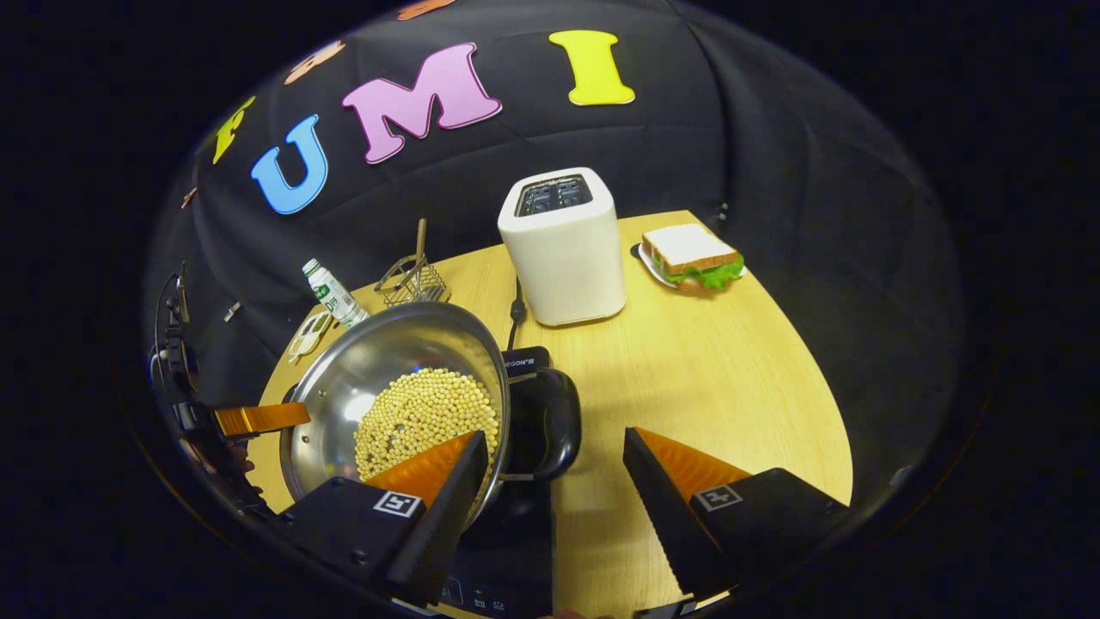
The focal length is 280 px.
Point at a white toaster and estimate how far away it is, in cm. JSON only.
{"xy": [563, 247], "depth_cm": 26.6}
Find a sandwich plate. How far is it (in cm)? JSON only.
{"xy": [690, 259], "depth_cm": 30.4}
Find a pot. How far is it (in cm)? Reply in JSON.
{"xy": [405, 405], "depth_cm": 24.9}
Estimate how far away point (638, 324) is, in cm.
32.9
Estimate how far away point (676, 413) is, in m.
0.232
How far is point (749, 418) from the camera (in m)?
0.198
